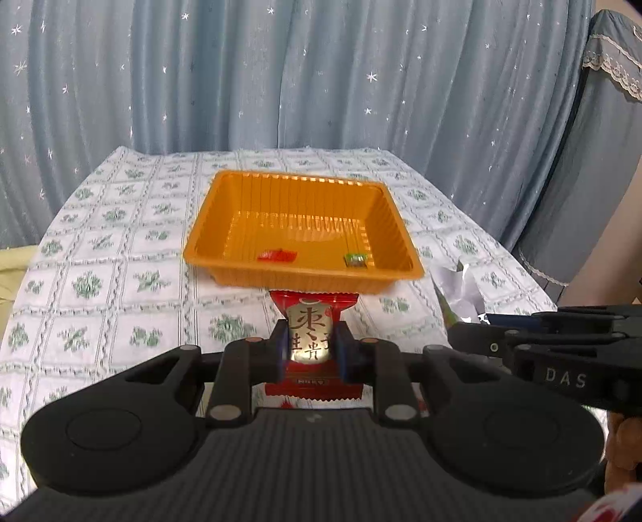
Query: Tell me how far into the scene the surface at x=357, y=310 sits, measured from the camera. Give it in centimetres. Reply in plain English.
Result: The distance between the lens and the surface at x=357, y=310 is 36.2cm.
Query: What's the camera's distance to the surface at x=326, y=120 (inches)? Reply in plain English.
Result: The surface at x=326, y=120 appears at a camera distance of 31.5in.
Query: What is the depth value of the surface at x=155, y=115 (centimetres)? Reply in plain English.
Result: The camera sees the surface at x=155, y=115 at a depth of 63.2cm.
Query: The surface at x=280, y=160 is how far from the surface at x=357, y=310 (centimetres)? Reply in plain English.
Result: distance from the surface at x=357, y=310 to the surface at x=280, y=160 is roughly 45.6cm
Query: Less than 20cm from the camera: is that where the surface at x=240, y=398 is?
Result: Yep.
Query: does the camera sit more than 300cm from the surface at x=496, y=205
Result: Nope.
